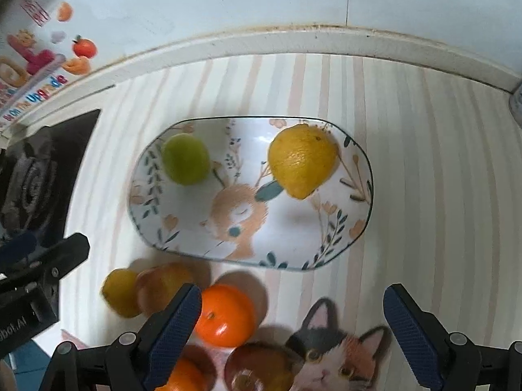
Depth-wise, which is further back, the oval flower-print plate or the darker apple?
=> oval flower-print plate
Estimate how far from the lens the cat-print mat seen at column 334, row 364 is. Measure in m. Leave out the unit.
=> 0.225
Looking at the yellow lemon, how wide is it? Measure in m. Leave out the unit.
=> 0.066
